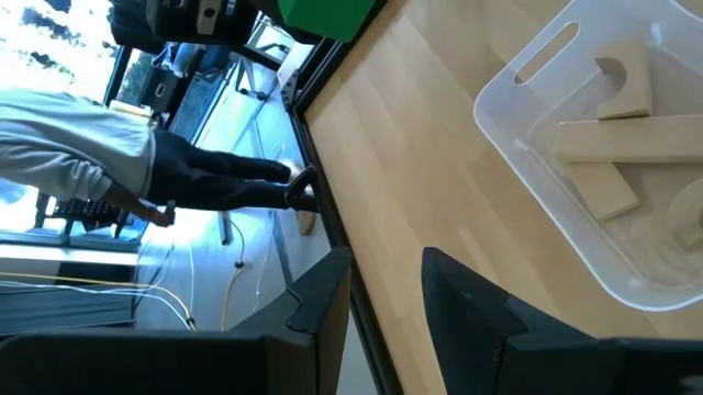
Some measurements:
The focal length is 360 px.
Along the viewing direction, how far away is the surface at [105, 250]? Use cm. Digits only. 488.3
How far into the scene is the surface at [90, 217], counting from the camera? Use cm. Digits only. 218.0
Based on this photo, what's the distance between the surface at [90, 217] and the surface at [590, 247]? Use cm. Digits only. 263.8
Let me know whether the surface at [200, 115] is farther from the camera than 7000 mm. No
